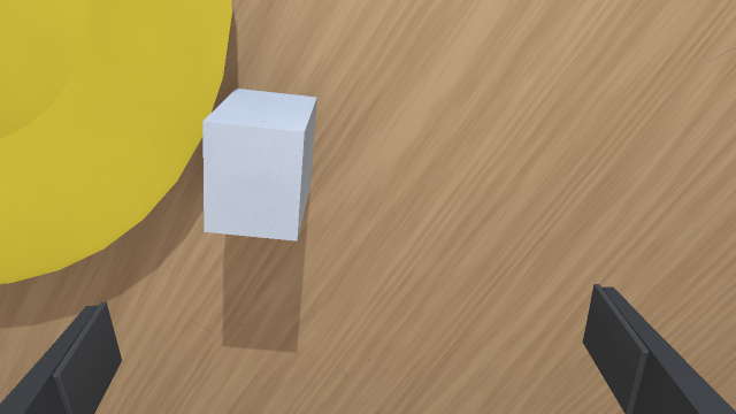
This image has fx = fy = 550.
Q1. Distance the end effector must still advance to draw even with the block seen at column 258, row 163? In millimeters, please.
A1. ~70 millimeters

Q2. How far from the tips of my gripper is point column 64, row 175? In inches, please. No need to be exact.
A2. ~6 inches

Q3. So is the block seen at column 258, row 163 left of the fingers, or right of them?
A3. Left

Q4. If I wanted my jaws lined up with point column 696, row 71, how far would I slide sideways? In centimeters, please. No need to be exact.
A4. 13 centimeters to the right

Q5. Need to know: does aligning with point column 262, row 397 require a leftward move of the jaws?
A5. Yes

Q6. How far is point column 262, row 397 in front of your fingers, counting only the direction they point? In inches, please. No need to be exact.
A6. ~5 inches

